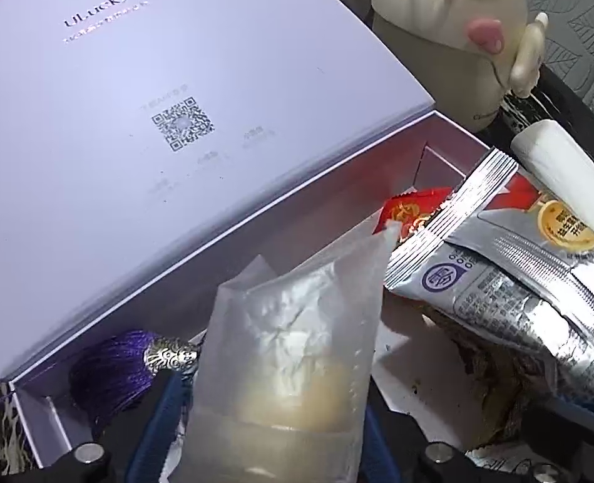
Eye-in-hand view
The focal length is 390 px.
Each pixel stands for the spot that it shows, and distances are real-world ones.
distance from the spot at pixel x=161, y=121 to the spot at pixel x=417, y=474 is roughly 14 centimetres
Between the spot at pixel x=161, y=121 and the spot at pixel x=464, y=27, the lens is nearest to the spot at pixel x=161, y=121.
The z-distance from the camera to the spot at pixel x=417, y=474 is 7 centimetres.
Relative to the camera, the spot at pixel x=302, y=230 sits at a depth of 17 centimetres.
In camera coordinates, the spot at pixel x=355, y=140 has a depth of 15 centimetres.
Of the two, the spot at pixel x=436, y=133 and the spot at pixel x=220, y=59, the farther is the spot at pixel x=436, y=133.
